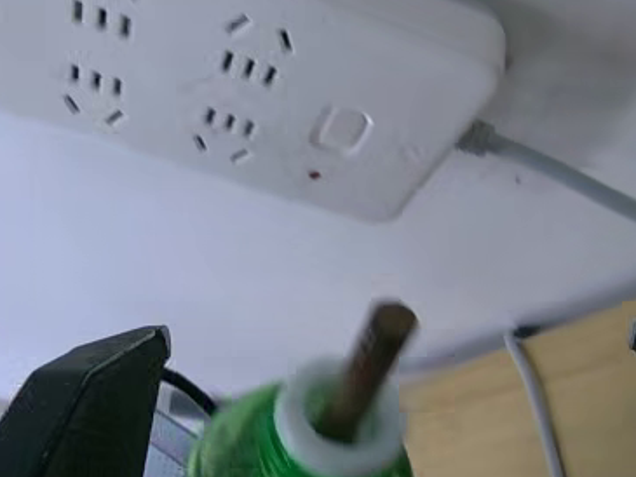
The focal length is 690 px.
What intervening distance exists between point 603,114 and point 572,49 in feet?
0.12

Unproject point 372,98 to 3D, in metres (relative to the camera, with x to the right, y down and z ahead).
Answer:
(0.017, -0.044, 0.218)

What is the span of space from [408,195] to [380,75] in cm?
6.2

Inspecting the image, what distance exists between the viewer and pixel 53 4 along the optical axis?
0.657ft

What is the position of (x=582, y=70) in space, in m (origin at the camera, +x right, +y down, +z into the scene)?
(0.090, -0.057, 0.230)

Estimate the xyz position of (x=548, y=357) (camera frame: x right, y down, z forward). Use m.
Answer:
(0.147, 0.077, 0.427)

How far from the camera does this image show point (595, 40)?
0.22m

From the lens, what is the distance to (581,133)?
261 millimetres

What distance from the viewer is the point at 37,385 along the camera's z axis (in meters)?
0.08

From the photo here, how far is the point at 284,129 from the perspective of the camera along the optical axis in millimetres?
235

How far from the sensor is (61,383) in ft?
0.25

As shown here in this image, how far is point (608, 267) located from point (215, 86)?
0.843 feet

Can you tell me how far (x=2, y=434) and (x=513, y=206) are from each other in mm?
282

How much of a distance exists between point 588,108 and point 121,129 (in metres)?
0.17

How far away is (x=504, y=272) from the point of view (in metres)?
0.41

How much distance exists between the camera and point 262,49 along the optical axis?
20.6 cm

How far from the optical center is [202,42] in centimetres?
20.6
